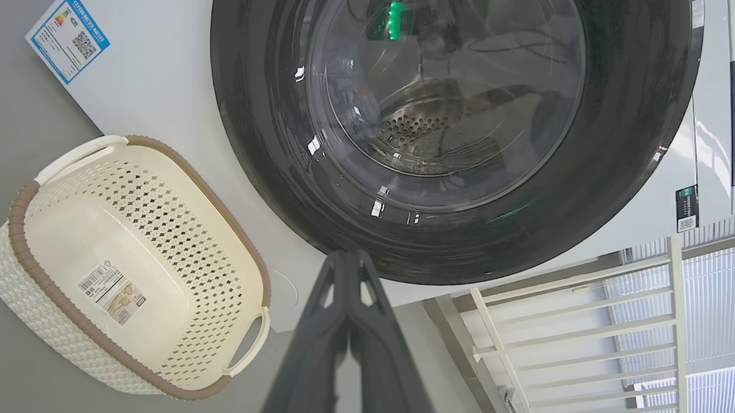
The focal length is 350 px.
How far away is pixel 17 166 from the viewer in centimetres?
36.4

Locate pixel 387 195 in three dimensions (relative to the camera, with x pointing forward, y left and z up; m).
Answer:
(0.432, -0.025, 0.013)

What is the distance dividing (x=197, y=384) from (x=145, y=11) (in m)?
0.410

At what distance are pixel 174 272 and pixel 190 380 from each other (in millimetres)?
166

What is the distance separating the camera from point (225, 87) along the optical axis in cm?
35.2

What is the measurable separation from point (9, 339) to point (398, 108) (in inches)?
18.08

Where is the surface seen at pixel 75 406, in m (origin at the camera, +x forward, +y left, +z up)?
(0.345, 0.304, -0.210)

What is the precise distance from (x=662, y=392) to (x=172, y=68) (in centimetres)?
197.6

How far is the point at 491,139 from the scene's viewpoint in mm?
396

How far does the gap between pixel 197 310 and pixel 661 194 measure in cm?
60.3

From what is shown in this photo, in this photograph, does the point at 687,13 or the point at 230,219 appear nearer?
the point at 687,13

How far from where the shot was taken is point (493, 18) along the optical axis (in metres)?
0.334

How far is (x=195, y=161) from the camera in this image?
0.447m

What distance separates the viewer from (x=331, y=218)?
1.380ft

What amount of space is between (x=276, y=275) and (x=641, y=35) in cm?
51.9

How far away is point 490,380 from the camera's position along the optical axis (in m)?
1.609

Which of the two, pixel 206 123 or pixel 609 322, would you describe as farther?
pixel 609 322

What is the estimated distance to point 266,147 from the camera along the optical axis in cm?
38.3

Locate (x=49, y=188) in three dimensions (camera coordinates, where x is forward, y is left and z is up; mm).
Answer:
(300, 290, 16)

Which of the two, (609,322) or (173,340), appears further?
(609,322)

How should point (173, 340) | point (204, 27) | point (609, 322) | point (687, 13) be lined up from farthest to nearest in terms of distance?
point (609, 322) > point (173, 340) > point (204, 27) > point (687, 13)

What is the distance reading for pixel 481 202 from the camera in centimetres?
41.0

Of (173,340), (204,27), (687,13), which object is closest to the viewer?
(687,13)
